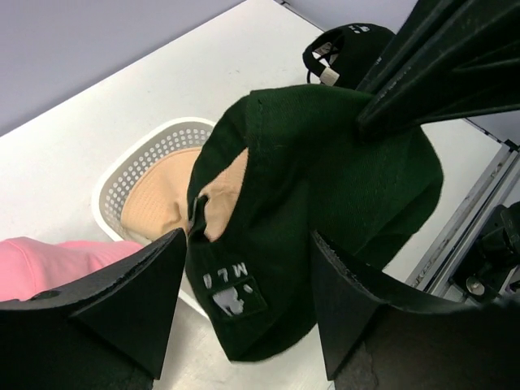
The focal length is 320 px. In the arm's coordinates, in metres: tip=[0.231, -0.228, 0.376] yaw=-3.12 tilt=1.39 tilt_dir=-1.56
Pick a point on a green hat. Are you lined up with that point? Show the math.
Green hat: at (284, 142)
Where the gripper would land if it went straight down: (247, 235)
Offset right in the image ≈ 0.011 m
Offset up in the image ≈ 0.018 m
Image right, in the arm's axes = (cos(yaw), sin(yaw)) = (cos(-3.12), sin(-3.12)) = (-1.000, -0.022)
Image up, in the arm's axes = (-sin(yaw), cos(yaw)) = (0.022, -1.000)
Move = offset right × image right + offset up × image up = 0.011 × (-1.000, -0.022) + 0.018 × (0.022, -1.000) = (-0.011, -0.018) m
New position = tip + move = (0.231, -0.228) + (-0.011, -0.018) = (0.220, -0.246) m
Distance to move = √((-0.011)² + (-0.018)²) = 0.021 m
Lined up (within 0.02 m)? 0.021 ≥ 0.02, so no
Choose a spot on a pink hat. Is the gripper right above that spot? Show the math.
Pink hat: at (35, 267)
Where the gripper would land if it went straight down: (247, 235)
Offset right in the image ≈ -0.177 m
Offset up in the image ≈ 0.019 m (measured parallel to the ground, though from here the point appears below the landing spot)
Image right, in the arm's axes = (cos(yaw), sin(yaw)) = (cos(-3.12), sin(-3.12)) = (-1.000, -0.022)
Image up, in the arm's axes = (-sin(yaw), cos(yaw)) = (0.022, -1.000)
Move = offset right × image right + offset up × image up = -0.177 × (-1.000, -0.022) + 0.019 × (0.022, -1.000) = (0.177, -0.015) m
New position = tip + move = (0.231, -0.228) + (0.177, -0.015) = (0.408, -0.243) m
Distance to move = √(0.177² + (-0.015)²) = 0.178 m
Lined up (within 0.02 m)? 0.178 ≥ 0.02, so no
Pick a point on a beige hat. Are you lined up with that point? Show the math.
Beige hat: at (156, 205)
Where the gripper would land if it went straight down: (247, 235)
Offset right in the image ≈ -0.131 m
Offset up in the image ≈ 0.165 m
Image right, in the arm's axes = (cos(yaw), sin(yaw)) = (cos(-3.12), sin(-3.12)) = (-1.000, -0.022)
Image up, in the arm's axes = (-sin(yaw), cos(yaw)) = (0.022, -1.000)
Move = offset right × image right + offset up × image up = -0.131 × (-1.000, -0.022) + 0.165 × (0.022, -1.000) = (0.135, -0.162) m
New position = tip + move = (0.231, -0.228) + (0.135, -0.162) = (0.366, -0.390) m
Distance to move = √(0.135² + (-0.162)²) = 0.211 m
Lined up (within 0.02 m)? 0.211 ≥ 0.02, so no
